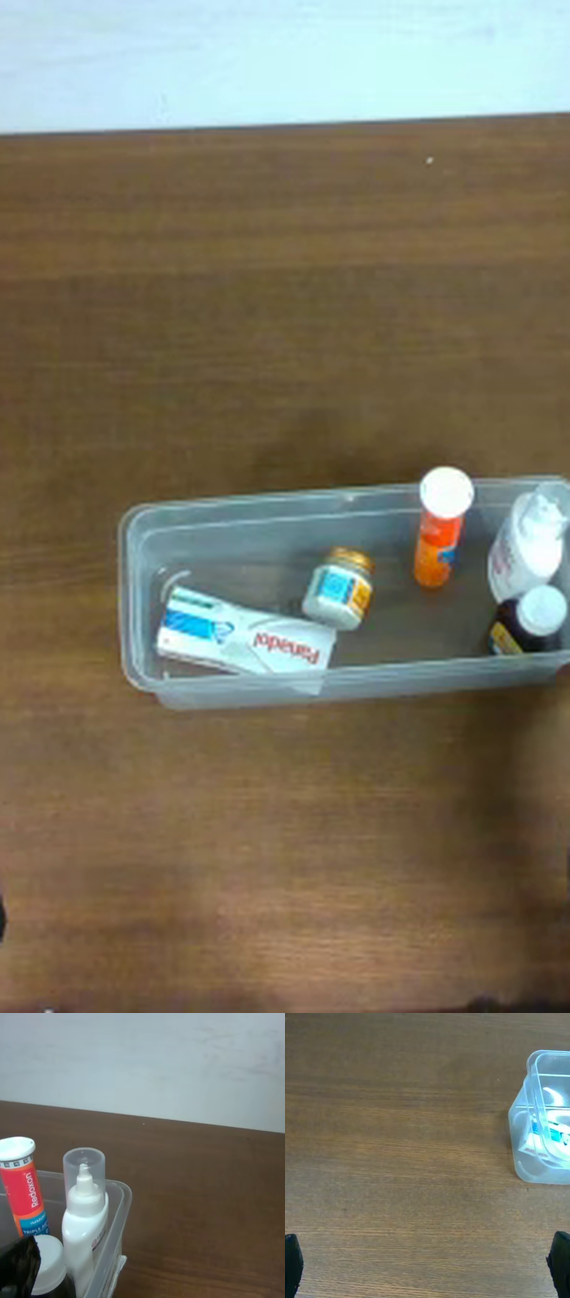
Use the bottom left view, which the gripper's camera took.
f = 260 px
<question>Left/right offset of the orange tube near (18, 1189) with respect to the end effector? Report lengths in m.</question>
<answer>left 0.119</answer>
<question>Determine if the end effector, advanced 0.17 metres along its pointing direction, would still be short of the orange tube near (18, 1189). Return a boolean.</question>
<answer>false</answer>
